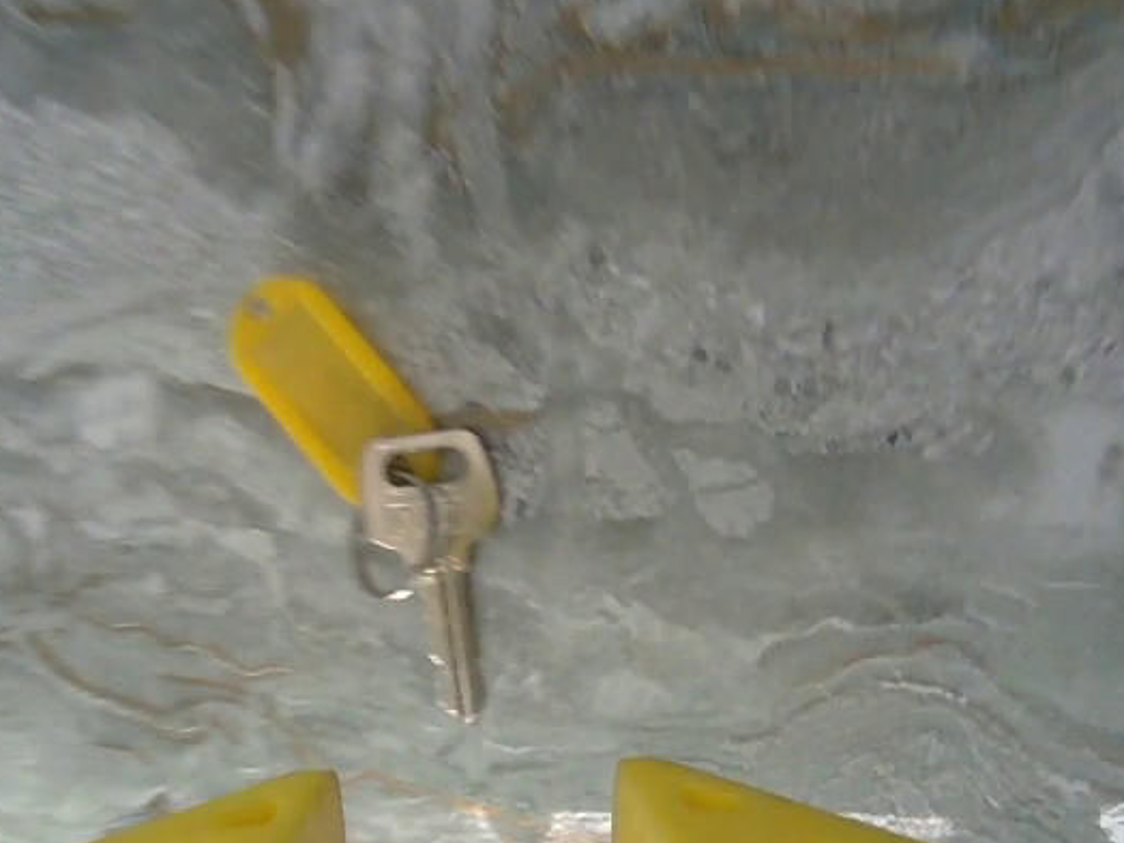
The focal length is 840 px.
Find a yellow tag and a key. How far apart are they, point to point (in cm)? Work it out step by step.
Yellow tag: at (309, 367), depth ≈ 15.5 cm
Key: at (434, 524), depth ≈ 15.1 cm
Gap across the image ≈ 3.7 cm
Depth gap = 15.5 - 15.1 = 0.4 cm
Total distance = sqrt(gap across the image^2 + depth gap^2) = sqrt(3.7^2 + 0.4^2) = 3.7 cm
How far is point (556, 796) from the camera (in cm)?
14.9
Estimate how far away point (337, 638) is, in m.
0.163
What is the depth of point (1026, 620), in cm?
11.8
